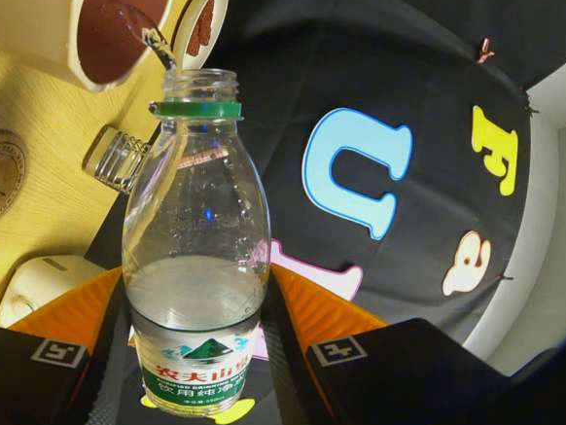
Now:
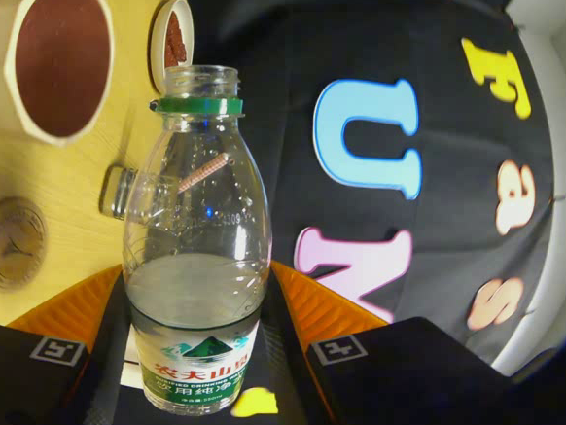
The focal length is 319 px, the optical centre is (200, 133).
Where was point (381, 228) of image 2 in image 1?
[338, 258]
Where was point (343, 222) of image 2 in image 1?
[305, 243]
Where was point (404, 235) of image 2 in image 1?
[356, 271]
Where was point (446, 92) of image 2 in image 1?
[442, 151]
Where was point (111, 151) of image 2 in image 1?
[112, 111]
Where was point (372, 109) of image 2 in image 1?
[368, 145]
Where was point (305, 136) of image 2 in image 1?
[297, 152]
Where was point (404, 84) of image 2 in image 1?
[405, 130]
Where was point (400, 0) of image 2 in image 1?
[429, 49]
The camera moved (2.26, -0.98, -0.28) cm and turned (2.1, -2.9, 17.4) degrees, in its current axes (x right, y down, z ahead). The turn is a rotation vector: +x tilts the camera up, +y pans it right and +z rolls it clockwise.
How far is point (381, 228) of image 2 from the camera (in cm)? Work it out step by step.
Same point in image 1: (338, 258)
Lens distortion: too large to triangulate
Depth by eye ≈ 59.7 cm
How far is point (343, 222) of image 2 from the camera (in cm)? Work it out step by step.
Same point in image 1: (305, 243)
Lens distortion: too large to triangulate
Depth by eye ≈ 61.3 cm
